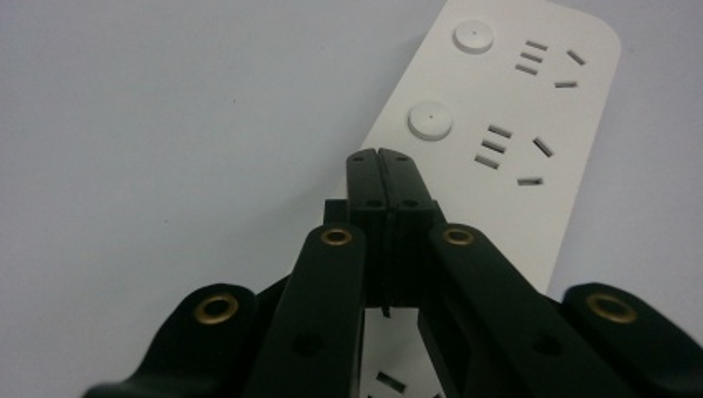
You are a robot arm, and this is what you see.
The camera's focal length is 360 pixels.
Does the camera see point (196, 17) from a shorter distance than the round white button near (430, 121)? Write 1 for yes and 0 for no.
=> 0
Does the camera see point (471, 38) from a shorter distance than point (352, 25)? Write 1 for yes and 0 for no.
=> 1
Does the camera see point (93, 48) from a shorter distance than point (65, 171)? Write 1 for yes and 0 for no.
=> 0
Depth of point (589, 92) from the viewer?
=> 12.8 centimetres
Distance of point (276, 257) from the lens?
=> 13.8 centimetres
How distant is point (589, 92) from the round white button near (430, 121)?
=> 6.0 centimetres
